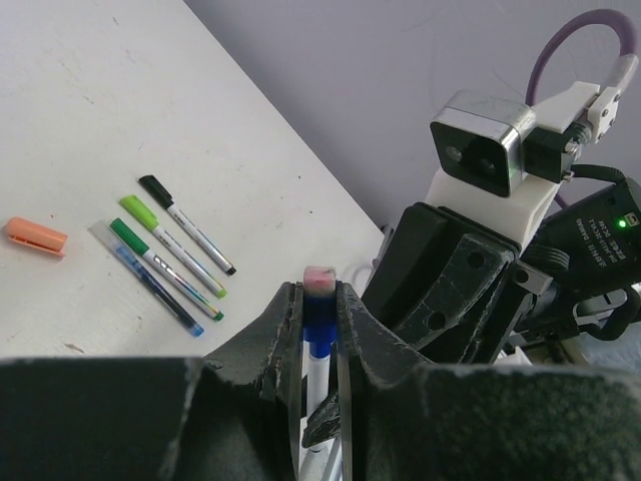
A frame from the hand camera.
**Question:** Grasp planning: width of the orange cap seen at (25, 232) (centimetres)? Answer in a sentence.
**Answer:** The orange cap seen at (25, 232) has a width of 2.0 centimetres.

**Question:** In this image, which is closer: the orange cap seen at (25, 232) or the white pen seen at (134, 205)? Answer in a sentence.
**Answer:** Of the orange cap seen at (25, 232) and the white pen seen at (134, 205), the shallower in depth is the orange cap.

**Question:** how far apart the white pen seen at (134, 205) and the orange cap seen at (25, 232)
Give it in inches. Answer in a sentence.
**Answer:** The actual distance between the white pen seen at (134, 205) and the orange cap seen at (25, 232) is close to 4.0 inches.

